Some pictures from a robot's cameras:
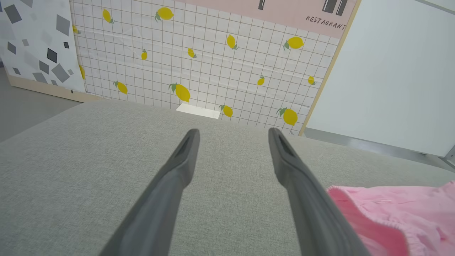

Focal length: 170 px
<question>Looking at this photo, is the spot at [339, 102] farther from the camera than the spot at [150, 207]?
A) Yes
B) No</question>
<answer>A)</answer>
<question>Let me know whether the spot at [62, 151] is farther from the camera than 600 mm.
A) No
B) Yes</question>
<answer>A)</answer>
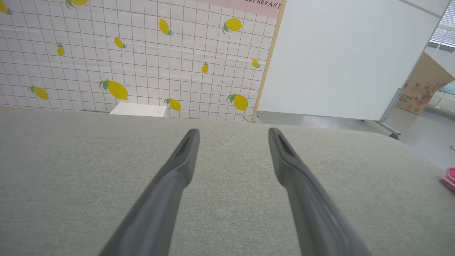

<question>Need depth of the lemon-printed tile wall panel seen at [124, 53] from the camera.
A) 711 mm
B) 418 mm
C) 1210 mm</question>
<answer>A)</answer>
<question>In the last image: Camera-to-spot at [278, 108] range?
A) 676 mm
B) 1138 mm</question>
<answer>B)</answer>
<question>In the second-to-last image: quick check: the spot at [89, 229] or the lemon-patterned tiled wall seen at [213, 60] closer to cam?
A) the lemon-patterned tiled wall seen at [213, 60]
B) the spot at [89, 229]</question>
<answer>B)</answer>
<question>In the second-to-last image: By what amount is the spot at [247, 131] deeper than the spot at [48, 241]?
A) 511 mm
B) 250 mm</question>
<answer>B)</answer>
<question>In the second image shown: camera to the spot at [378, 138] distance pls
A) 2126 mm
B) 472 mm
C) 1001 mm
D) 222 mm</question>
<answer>B)</answer>
